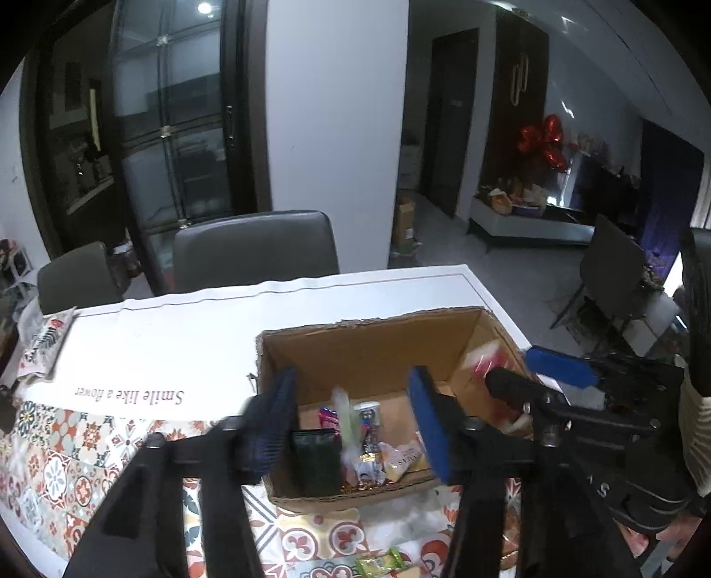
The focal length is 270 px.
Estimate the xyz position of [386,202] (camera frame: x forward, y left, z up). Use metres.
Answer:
(1.276, -0.171, 0.494)

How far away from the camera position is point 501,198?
6.014 feet

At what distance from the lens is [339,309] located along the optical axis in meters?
0.48

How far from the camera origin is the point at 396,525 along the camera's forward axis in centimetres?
22.1

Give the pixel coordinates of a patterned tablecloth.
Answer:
(67, 467)

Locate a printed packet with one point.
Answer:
(45,343)

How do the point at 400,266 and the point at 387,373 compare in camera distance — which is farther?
the point at 400,266

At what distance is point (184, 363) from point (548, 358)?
46.1 centimetres

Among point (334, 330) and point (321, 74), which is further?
point (321, 74)

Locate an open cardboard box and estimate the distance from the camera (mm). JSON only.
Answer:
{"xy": [378, 351], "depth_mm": 274}

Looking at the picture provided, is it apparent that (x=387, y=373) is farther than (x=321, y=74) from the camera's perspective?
No

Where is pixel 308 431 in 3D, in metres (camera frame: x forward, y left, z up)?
(0.266, 0.046, -0.137)

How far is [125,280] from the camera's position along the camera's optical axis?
1.59m

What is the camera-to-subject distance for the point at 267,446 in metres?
0.07

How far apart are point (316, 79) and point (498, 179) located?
1.90m

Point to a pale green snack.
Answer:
(345, 416)

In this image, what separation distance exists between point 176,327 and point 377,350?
0.38m

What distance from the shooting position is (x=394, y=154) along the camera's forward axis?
1.12m

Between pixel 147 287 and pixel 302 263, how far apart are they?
1.76m

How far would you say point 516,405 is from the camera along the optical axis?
11.6 centimetres

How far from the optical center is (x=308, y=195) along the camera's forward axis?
46.11 inches
